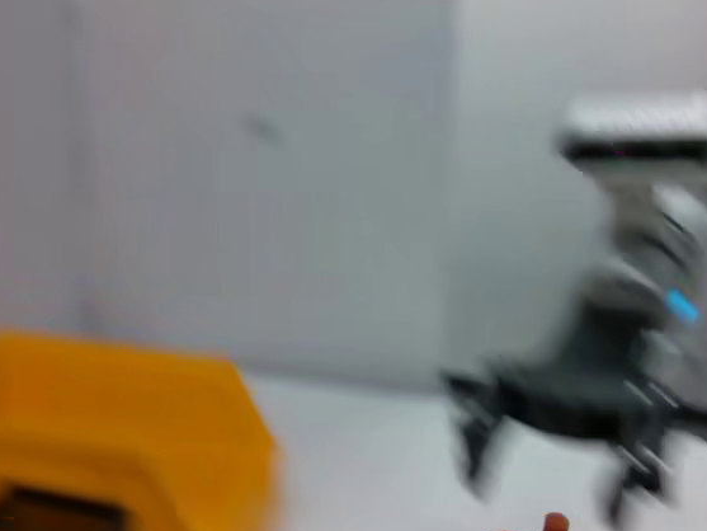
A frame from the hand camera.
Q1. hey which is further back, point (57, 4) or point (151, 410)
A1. point (57, 4)

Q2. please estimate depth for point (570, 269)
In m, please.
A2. 2.620 m

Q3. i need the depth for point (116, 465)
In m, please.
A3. 0.414 m

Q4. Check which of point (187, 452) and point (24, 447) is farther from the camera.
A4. point (187, 452)

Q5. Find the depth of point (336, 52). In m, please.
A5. 0.789 m

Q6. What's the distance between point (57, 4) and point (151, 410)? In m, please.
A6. 0.464 m

